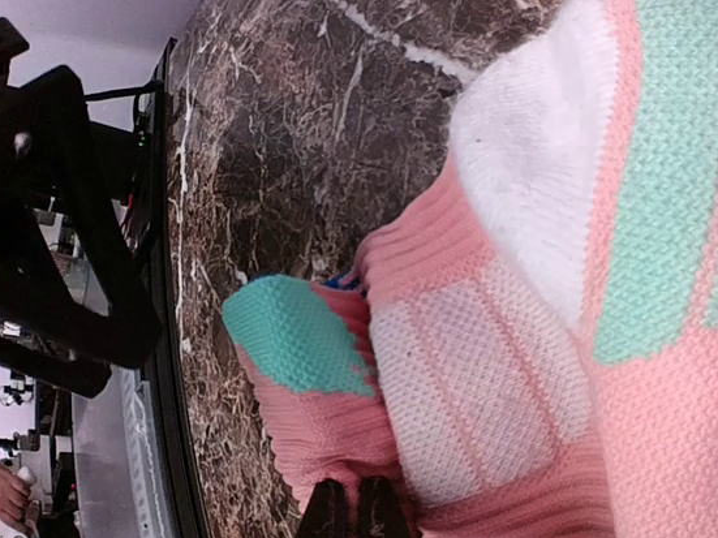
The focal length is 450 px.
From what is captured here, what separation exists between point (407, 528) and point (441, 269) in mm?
51

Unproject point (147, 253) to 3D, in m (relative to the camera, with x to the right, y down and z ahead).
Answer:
(-0.160, -0.012, 0.314)

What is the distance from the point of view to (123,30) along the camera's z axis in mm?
440

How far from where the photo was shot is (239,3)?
11.09 inches

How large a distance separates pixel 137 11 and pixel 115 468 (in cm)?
49.4

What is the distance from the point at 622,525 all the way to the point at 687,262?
3.4 cm

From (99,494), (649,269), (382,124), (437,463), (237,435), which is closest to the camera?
(649,269)

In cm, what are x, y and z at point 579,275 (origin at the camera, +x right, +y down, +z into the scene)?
(2.8, 0.1, 5.3)

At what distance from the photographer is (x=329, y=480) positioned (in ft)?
0.287

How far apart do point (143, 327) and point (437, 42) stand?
0.385 feet

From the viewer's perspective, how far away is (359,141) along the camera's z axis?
141 millimetres

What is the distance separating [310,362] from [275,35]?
0.628 feet

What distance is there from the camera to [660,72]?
4.2cm

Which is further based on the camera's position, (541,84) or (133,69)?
(133,69)

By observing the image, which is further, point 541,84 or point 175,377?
point 175,377

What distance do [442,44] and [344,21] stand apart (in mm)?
63

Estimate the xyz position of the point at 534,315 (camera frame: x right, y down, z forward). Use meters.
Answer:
(0.031, 0.008, 0.075)

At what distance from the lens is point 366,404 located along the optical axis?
0.091 metres

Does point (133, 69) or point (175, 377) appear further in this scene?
point (133, 69)

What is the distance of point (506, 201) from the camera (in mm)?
63

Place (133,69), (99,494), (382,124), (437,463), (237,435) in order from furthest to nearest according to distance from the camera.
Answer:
1. (133,69)
2. (99,494)
3. (237,435)
4. (382,124)
5. (437,463)

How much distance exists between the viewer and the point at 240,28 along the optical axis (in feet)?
0.859

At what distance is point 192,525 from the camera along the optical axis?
0.634 feet
